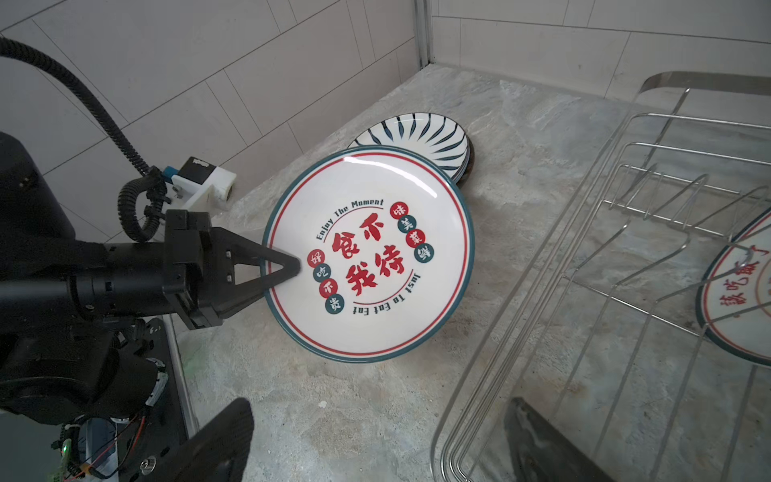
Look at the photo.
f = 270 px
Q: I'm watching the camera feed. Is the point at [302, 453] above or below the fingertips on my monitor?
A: below
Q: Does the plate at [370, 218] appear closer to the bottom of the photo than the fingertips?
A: no
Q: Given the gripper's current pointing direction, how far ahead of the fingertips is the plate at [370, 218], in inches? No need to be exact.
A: 8
